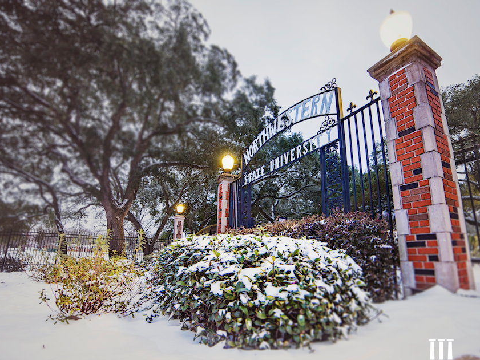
Find the depth of the lit lamp globe located at 396,29. In m, please. Digits only.
=> 2.62
How far is the lamp post located at 422,164 from where the picture was taken? In m, please. Digits only.
=> 2.50
Where along the depth axis is the surface at 251,326, counting from the camera? In m, please. Digits only.
=> 2.36
which one closer to camera, the surface at 152,101 or the surface at 418,140?
=> surface at 152,101
How far away does the surface at 137,102 sit from the point where this was shot? In m, please. Digits only.
=> 2.12
